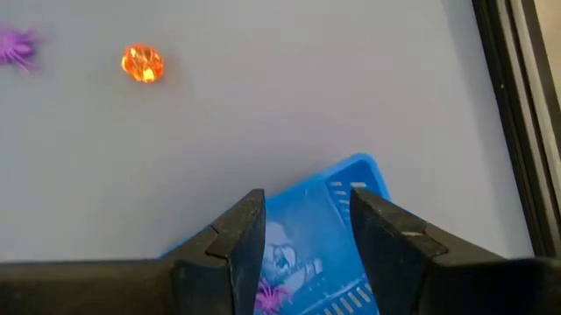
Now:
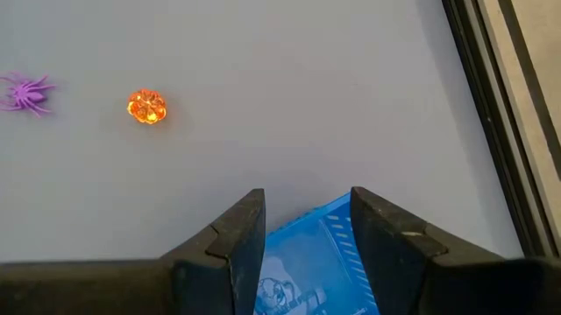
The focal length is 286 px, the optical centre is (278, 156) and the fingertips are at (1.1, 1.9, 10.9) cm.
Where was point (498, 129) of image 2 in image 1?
[511, 98]
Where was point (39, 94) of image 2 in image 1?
[26, 46]
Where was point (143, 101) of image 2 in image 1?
[139, 58]
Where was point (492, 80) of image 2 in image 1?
[508, 42]
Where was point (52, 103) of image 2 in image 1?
[40, 57]
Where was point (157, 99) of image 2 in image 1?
[153, 56]
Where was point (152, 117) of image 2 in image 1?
[149, 76]
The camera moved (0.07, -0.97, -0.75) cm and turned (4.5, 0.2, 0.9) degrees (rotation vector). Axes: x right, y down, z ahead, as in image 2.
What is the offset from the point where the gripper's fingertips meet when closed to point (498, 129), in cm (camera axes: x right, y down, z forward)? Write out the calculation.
Same point in image 1: (511, 98)
Lens distortion: small, but the parallax is too slight for a reliable depth
Estimated depth ~ 24.1 cm
Right of the camera ~ 18.8 cm
Down from the camera ~ -2.3 cm
Offset = (right, down, depth) - fingertips = (18.8, -2.3, 24.1) - (1.1, 1.9, 10.9) = (17.7, -4.2, 13.2) cm
Between the fingers? no
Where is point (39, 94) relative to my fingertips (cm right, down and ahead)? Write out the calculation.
Same point in image 1: (26, 46)
Lens distortion: small
With the camera's turn undone = (26, 46) rotated by (-4.5, -0.2, -0.9) degrees = (29, 75)
Shift in y = 75 - 94 = -19 px
Pixels from centre = 75 - 156 = -81 px
Depth = (focal length * move down - pixels from centre * move ahead) / shift = (286 * (-0.97) - (-81) * (-0.75)) / (-19) = (-277.42 - 60.75) / (-19) = -338.17 / (-19) = 17.8 cm
Right of the camera ~ -15.1 cm
Down from the camera ~ -4.0 cm
Offset = (right, down, depth) - fingertips = (-15.1, -4.0, 17.8) - (1.1, 1.9, 10.9) = (-16.2, -5.9, 6.9) cm
Between the fingers? no
